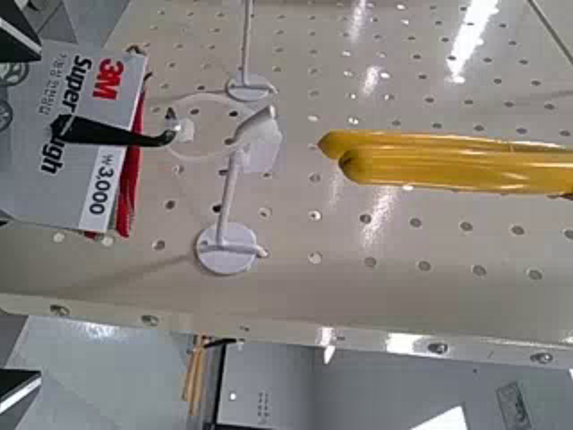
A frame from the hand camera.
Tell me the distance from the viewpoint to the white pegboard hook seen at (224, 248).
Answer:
20.9 cm
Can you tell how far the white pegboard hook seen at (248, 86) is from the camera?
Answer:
29.8 cm
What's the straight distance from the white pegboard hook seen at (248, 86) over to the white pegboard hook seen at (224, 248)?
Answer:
14.7 cm
